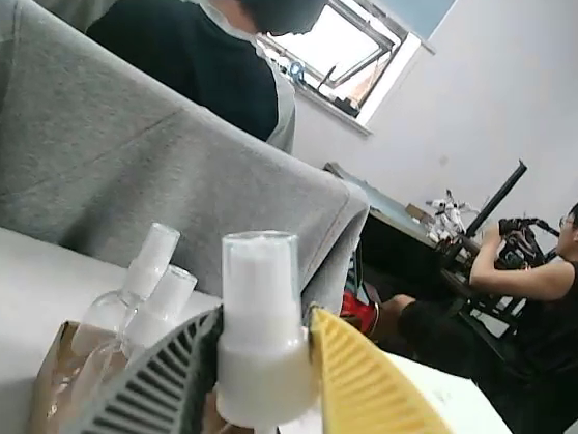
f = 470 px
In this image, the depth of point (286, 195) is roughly 0.494 m.
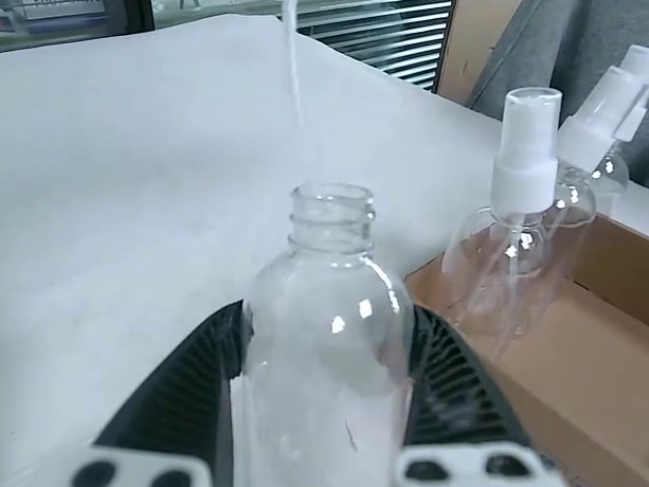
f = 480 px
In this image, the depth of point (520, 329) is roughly 0.266 m.
